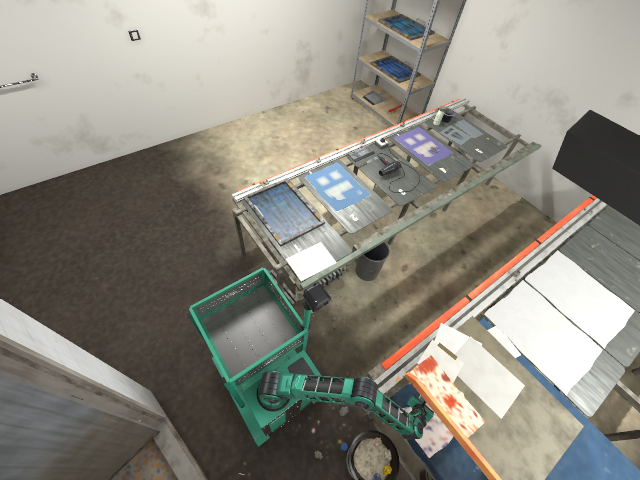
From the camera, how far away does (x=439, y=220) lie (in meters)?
3.589

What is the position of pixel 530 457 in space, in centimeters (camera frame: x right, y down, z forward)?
(85.8, 88.6, 132.3)

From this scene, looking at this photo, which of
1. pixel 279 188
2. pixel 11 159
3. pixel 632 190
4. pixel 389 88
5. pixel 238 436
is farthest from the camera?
pixel 389 88

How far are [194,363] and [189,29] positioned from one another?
10.579ft

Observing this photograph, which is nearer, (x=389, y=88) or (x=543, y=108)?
(x=543, y=108)

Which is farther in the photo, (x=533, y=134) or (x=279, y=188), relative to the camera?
(x=533, y=134)

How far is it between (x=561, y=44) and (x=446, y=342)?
311.5cm

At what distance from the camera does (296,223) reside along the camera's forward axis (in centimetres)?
248.6

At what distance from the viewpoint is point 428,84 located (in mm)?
4138

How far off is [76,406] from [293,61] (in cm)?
428.7

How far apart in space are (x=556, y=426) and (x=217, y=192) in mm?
3338

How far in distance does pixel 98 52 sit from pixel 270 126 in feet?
6.381

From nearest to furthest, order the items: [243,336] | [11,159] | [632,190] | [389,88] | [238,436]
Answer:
[632,190] → [243,336] → [238,436] → [11,159] → [389,88]

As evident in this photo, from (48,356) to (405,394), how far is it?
65.46 inches

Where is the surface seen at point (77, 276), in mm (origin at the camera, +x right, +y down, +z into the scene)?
(-2143, 322, 2869)

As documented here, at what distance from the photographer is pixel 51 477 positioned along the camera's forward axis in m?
1.498

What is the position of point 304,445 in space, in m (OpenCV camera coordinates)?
(-0.108, 1.428, 2.257)

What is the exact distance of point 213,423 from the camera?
7.522 ft

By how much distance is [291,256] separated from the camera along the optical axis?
230.9cm

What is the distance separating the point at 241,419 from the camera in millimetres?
2320

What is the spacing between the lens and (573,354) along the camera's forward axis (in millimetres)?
2040

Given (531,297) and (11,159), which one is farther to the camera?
(11,159)

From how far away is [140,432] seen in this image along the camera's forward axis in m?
1.950
